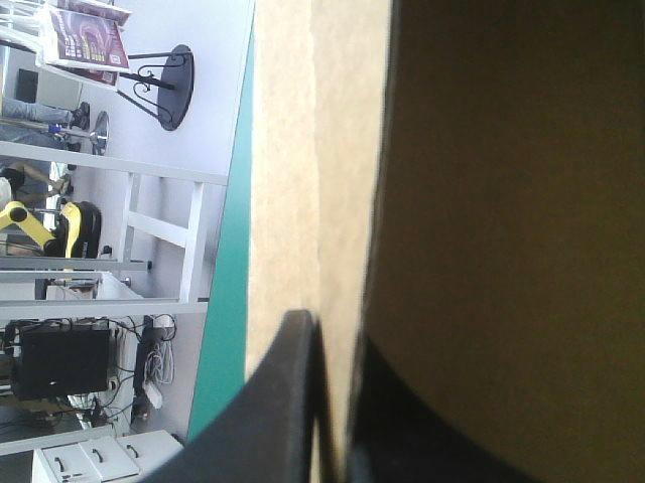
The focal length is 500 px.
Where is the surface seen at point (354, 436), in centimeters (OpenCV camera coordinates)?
(0.5, 3.0, 6.9)

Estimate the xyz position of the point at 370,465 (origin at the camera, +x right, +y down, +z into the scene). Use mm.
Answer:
(6, 30, 61)

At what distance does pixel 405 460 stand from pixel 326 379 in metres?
0.03

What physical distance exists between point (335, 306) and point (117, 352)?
280.8 cm

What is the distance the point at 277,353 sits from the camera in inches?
3.73

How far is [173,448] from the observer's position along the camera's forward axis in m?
2.16

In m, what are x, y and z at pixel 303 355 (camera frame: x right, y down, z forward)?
(-0.003, 0.026, 0.094)

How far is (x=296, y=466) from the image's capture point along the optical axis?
0.06 meters

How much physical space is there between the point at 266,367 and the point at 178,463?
0.03 m

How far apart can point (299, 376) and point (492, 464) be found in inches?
1.39

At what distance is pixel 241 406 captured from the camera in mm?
78

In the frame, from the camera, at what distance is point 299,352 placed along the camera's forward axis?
94mm

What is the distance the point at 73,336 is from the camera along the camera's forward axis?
96.69 inches

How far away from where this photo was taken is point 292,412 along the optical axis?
0.248 feet

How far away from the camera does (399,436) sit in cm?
6.8

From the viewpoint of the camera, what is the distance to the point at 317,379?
0.09 meters
